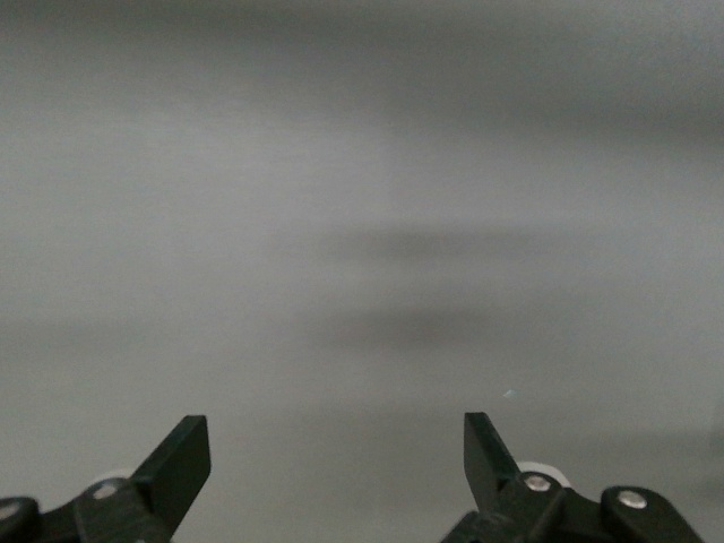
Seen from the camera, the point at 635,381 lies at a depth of 47.7 centimetres.
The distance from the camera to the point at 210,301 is 42.5 centimetres.
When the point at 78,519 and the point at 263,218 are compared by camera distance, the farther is the point at 263,218.
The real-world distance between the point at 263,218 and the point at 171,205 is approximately 8.4 centimetres.
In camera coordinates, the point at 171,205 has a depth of 40.3 centimetres.
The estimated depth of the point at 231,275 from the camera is 42.1 centimetres.
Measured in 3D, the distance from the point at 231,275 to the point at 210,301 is 3.3 centimetres.
